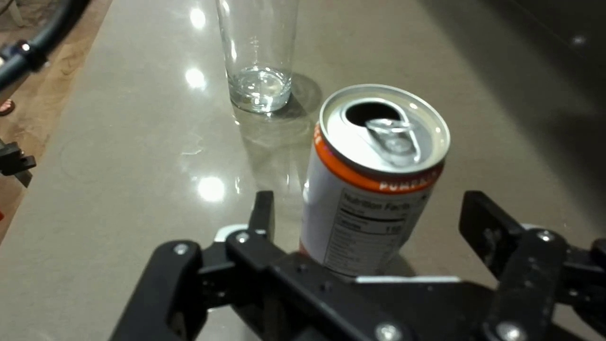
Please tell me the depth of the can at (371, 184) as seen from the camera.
5.5in
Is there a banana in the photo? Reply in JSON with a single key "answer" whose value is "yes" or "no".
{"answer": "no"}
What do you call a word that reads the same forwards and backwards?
A palindrome
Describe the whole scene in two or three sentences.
An opened drink can with an orange band at the top stands between the black jaws of a gripper. Behind it is a clear drinking glass on the same smooth, greyish surface. Bright spots of light reflect off the surface, and a bit of brown floor shows at the left.
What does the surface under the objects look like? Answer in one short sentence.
It is a smooth, shiny, greyish surface.
